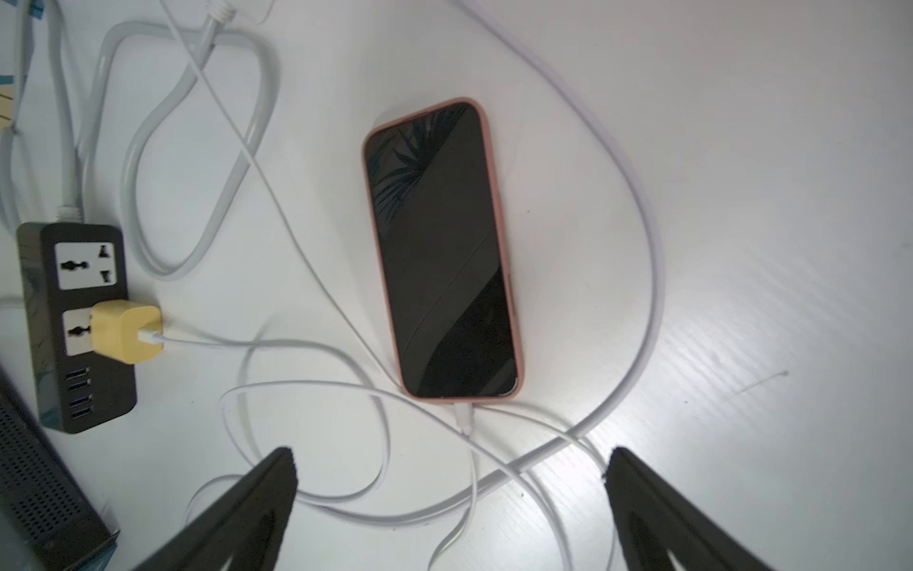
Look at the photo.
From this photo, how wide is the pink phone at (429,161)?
About 7.6 cm.
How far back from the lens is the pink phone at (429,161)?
About 18.0 cm.
